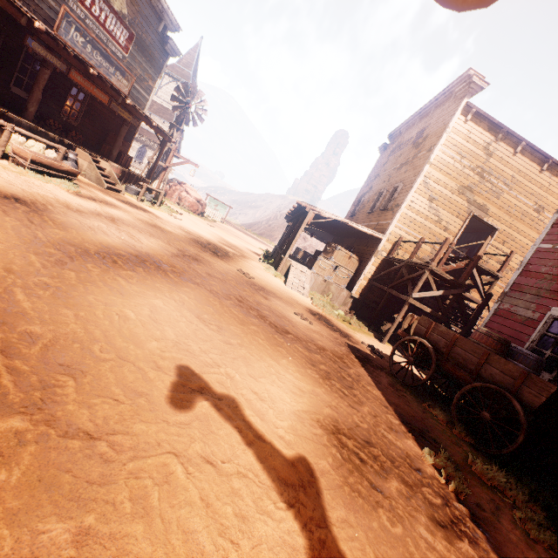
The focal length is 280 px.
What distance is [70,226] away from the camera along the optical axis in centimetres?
508

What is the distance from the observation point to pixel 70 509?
1.32 meters

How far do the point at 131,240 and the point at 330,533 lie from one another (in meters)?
6.26

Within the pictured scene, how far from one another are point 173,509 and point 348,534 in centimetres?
126

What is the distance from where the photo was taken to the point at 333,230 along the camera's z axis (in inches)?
734

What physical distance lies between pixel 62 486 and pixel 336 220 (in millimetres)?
13179

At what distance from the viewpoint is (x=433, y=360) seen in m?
6.12

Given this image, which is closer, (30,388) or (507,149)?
(30,388)

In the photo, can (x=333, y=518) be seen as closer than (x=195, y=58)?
Yes

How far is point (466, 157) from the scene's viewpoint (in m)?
13.3

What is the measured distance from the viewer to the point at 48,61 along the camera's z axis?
8.89 m

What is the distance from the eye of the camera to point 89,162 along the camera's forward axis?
1123 cm

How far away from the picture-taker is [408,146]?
17156 mm

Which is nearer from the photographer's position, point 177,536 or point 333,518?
point 177,536

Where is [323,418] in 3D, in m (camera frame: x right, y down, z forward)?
(0.51, 1.63, 3.25)

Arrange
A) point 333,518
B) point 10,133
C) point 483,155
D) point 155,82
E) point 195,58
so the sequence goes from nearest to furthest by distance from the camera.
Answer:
1. point 333,518
2. point 10,133
3. point 483,155
4. point 155,82
5. point 195,58

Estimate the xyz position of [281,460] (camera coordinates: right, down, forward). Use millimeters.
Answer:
(18, 1494, 2293)

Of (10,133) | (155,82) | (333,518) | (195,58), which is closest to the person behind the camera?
(333,518)

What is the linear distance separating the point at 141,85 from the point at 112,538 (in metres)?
19.0

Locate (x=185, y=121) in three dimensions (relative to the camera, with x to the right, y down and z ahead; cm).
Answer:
(-688, -1155, 2048)

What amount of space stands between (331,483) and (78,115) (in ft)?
55.1

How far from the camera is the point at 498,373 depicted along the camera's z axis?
519 cm

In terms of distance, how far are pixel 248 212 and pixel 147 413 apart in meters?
74.1
